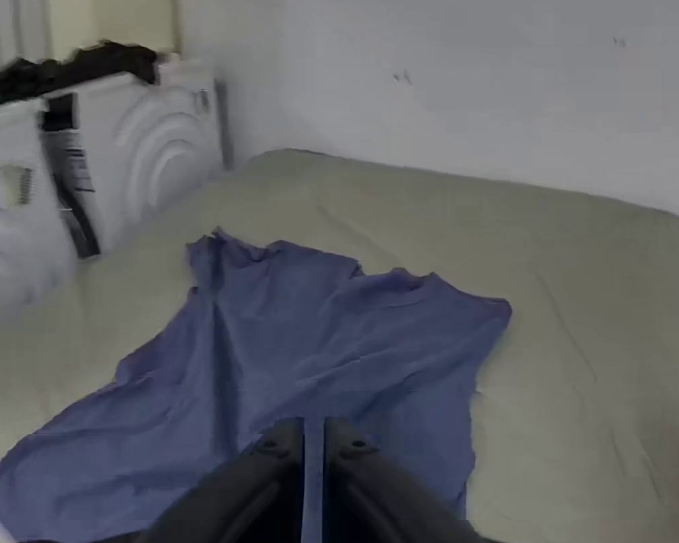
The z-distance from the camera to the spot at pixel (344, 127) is 118.2 cm.
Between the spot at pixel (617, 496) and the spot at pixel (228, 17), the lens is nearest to the spot at pixel (617, 496).
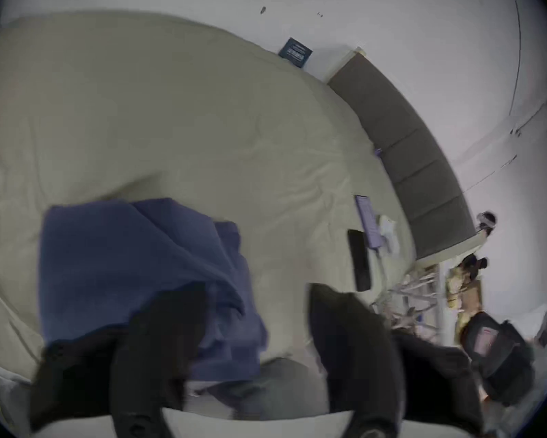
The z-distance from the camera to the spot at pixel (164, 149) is 23.2 cm.
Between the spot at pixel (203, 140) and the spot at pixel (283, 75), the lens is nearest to the spot at pixel (203, 140).
